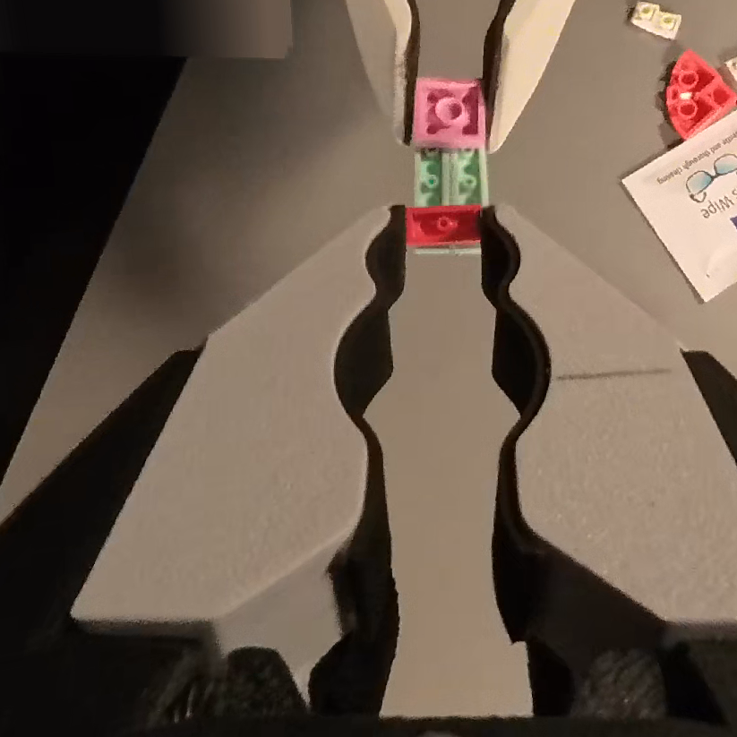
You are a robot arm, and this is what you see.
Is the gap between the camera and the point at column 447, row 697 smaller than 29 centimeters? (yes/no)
Yes
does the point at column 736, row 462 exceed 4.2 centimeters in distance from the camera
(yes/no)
Yes
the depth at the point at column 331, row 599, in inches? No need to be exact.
The point at column 331, row 599 sits about 3 inches away.
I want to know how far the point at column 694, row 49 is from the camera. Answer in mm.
Estimated at 237 millimeters.
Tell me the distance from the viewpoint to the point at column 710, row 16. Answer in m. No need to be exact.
Close to 0.24 meters.
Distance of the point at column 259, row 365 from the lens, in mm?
Depth: 96 millimeters.
